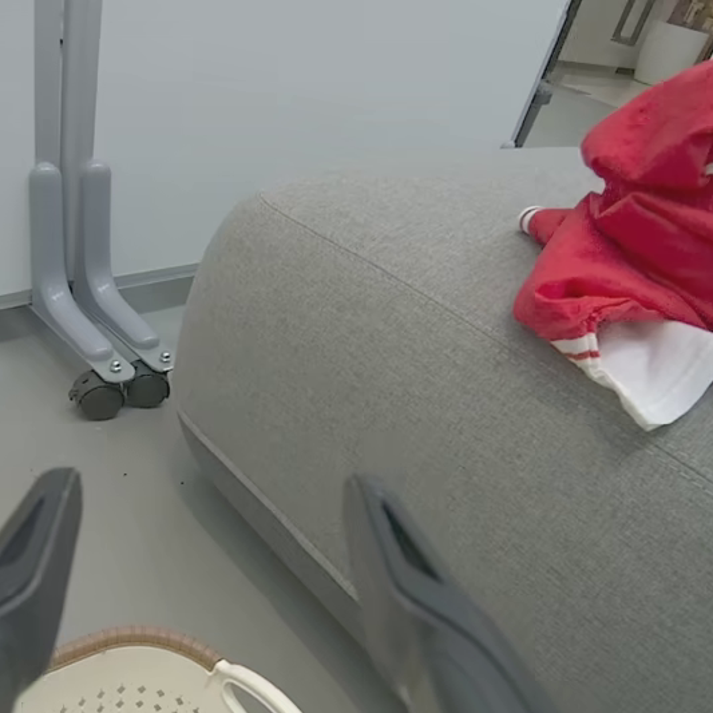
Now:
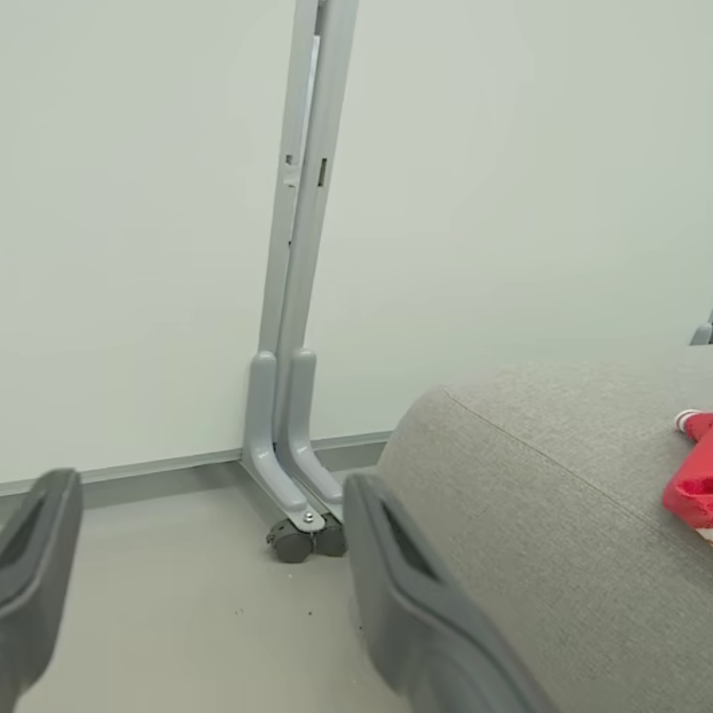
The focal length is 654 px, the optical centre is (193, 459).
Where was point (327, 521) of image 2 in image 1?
[138, 369]
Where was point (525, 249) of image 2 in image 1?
[341, 42]
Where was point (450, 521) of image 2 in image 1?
[274, 355]
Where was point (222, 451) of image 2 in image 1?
[8, 294]
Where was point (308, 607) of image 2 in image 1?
[122, 469]
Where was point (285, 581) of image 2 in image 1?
[96, 441]
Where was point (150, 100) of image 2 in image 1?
out of view
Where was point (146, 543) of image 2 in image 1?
out of view
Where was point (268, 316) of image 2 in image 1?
[46, 115]
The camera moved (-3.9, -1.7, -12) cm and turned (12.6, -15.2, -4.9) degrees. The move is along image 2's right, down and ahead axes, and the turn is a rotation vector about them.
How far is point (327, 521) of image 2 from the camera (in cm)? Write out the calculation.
Same point in image 1: (138, 369)
Lens distortion: small
Without the rotation = (138, 369) rotated by (-12.6, 15.2, 4.9) degrees = (315, 517)
Shift in x = 315 - 327 = -12 px
Pixels from centre = 315 - 193 = 122 px
Depth = (focal length · move right - pixels from centre · move ahead) / shift = (654 · (-3.9) - 122 · (-12)) / (-12) = (-2550.6 - (-1464)) / (-12) = -1086.6 / (-12) = 90.5 cm
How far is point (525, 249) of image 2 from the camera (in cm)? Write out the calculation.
Same point in image 1: (341, 42)
Lens distortion: too large to triangulate
Depth ≈ 102.3 cm
